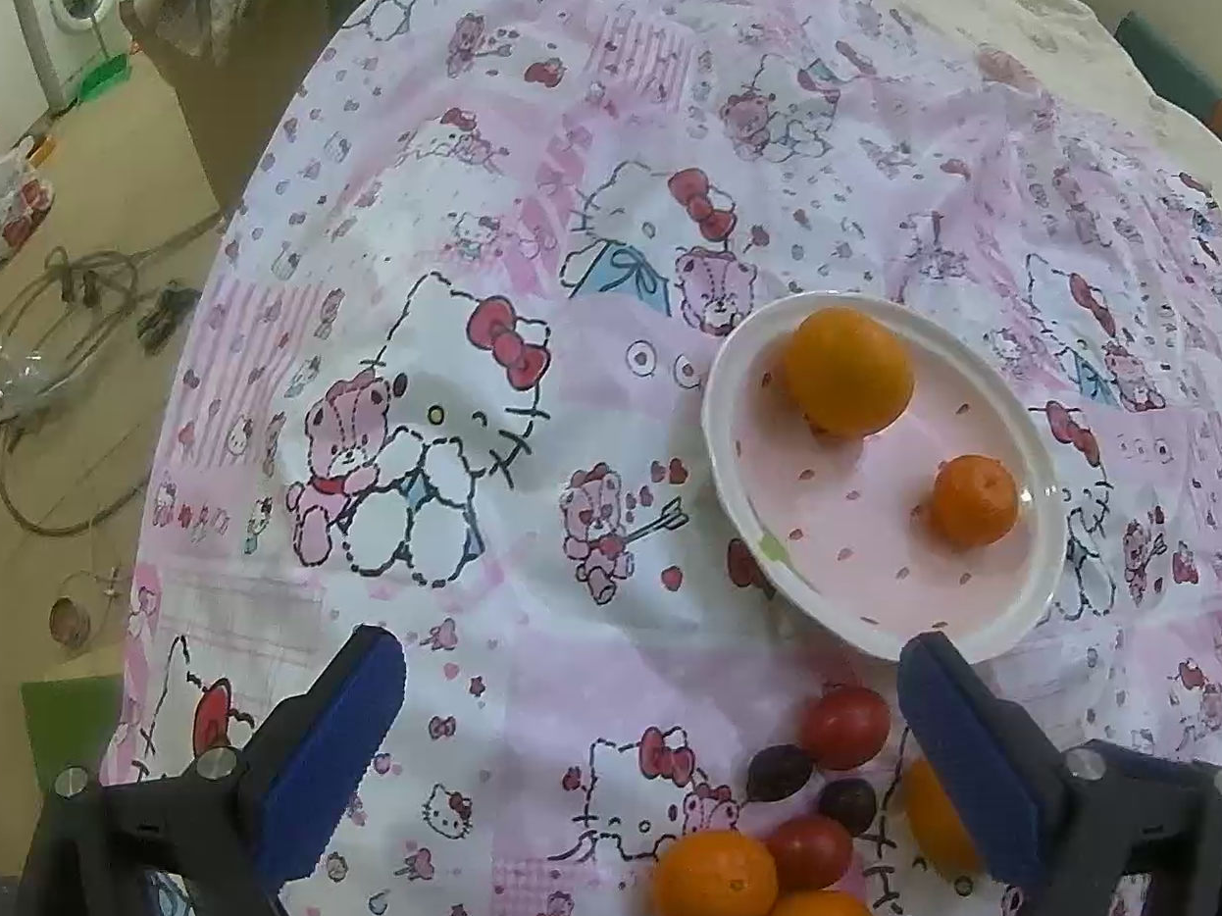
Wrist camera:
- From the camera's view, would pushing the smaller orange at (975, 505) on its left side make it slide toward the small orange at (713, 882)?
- no
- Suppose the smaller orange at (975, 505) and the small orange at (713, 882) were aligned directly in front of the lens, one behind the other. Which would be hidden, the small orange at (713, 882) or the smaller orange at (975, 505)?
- the smaller orange
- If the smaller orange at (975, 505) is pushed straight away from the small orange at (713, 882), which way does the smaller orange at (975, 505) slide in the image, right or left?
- right
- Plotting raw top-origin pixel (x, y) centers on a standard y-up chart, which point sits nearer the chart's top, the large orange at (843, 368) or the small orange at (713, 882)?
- the small orange
